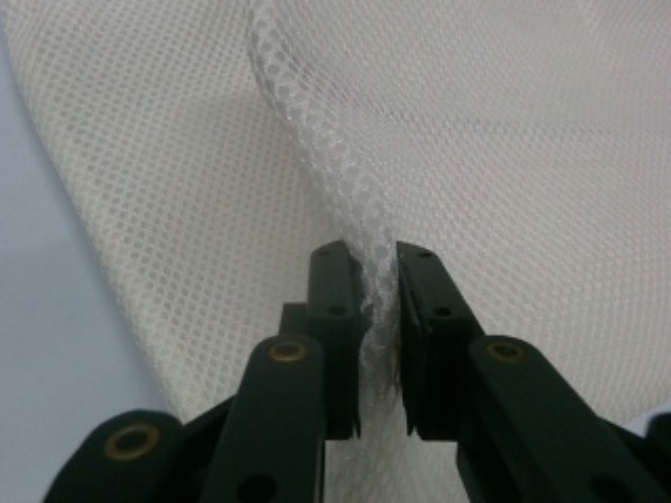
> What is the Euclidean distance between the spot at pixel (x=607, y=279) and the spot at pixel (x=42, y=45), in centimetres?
23.8 cm
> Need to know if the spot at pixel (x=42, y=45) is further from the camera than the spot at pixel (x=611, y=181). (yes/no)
no
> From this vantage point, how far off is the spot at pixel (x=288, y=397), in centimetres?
6.1 cm
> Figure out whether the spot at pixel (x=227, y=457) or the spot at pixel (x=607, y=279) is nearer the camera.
the spot at pixel (x=227, y=457)
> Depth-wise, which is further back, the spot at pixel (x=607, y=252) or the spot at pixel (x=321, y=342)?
the spot at pixel (x=607, y=252)
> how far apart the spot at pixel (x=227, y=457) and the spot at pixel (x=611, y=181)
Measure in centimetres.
20.9 cm
